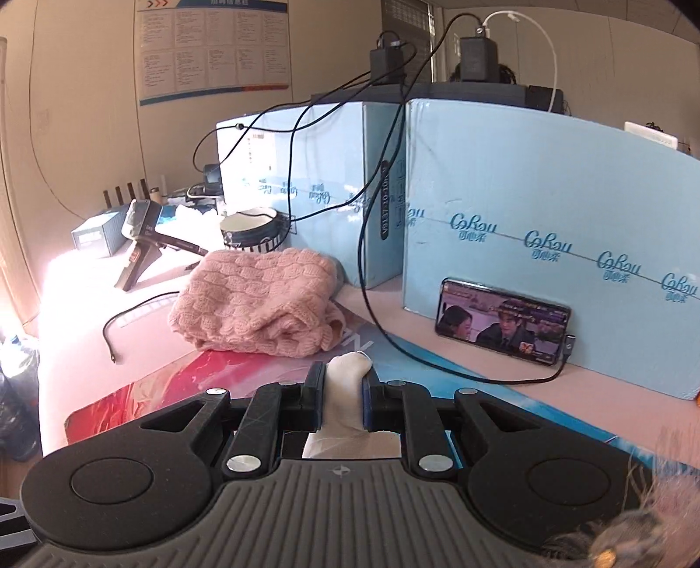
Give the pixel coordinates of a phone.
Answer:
[502,321]

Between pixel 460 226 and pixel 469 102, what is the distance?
0.138 m

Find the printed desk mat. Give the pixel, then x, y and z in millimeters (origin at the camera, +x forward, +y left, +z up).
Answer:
[183,372], at (345, 181, -95)

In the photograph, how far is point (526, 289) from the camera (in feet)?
1.057

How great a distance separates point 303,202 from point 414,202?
22.4cm

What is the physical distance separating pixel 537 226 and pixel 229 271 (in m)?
0.358

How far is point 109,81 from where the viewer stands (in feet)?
4.064

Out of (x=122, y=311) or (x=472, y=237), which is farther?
(x=122, y=311)

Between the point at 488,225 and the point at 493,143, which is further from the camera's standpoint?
the point at 488,225

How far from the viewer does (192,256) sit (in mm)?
647

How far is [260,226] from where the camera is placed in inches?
21.50

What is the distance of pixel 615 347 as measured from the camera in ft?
0.895

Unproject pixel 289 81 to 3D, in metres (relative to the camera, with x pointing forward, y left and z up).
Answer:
(2.101, 0.375, 1.592)

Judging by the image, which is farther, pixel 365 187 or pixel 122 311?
pixel 122 311

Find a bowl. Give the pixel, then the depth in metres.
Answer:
[249,230], 0.538 metres

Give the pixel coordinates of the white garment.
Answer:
(345, 375)

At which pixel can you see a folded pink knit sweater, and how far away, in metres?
(258,301), 0.366 metres

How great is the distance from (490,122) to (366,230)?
22.5 centimetres

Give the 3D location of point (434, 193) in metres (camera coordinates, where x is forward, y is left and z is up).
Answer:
(0.345, -0.107, 0.109)

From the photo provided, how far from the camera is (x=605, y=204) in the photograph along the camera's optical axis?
232 millimetres

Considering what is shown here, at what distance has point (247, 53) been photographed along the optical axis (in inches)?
70.03

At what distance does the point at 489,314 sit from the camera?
0.349 m
